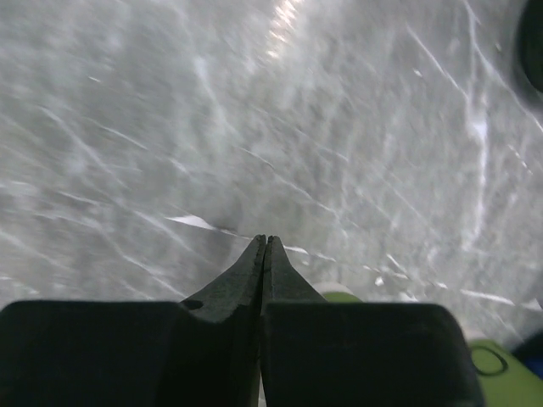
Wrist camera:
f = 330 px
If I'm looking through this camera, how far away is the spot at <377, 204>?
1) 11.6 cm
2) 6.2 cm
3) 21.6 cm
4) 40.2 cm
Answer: 3
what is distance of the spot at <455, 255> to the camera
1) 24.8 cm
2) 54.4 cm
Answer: 1
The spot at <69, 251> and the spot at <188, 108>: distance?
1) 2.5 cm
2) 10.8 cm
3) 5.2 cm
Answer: 2
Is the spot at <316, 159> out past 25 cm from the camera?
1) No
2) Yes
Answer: 1
